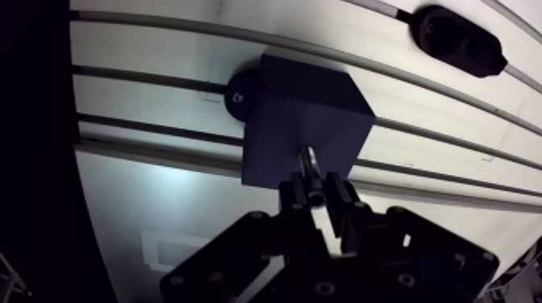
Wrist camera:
The real-world distance between the dark block seen at [298, 121] and pixel [444, 193] is approximately 26.6 centimeters.
The segment joining the slotted table seen at [161, 57] and pixel [497, 273] has a length of 74.1 centimeters.
Along the depth axis, the slotted table seen at [161, 57] lies beyond the dark block seen at [298, 121] by 4.2 centimeters.
